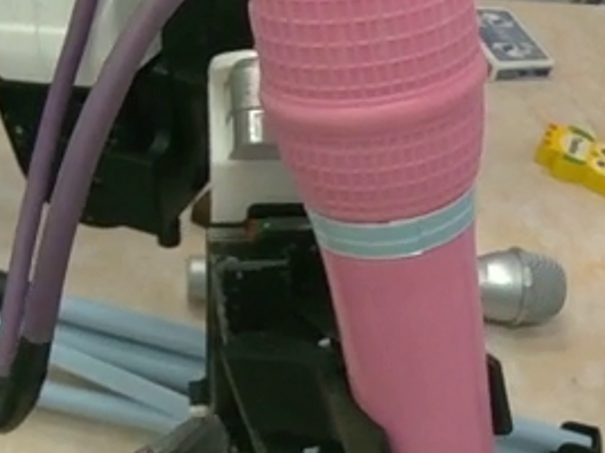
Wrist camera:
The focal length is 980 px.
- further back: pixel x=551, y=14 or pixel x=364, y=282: Pixel x=551, y=14
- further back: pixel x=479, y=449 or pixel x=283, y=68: Pixel x=479, y=449
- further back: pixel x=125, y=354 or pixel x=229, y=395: Pixel x=125, y=354
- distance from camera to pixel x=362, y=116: 189 mm
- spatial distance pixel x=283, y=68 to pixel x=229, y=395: 149 mm
